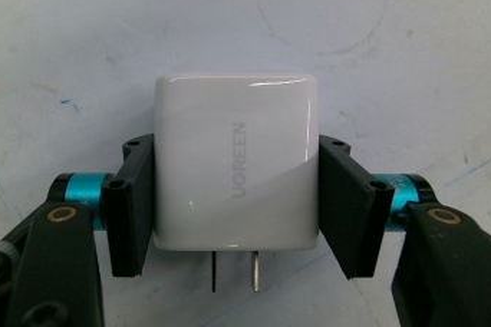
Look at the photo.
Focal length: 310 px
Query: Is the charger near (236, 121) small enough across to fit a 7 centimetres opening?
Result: yes
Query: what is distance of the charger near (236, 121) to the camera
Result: around 3 inches
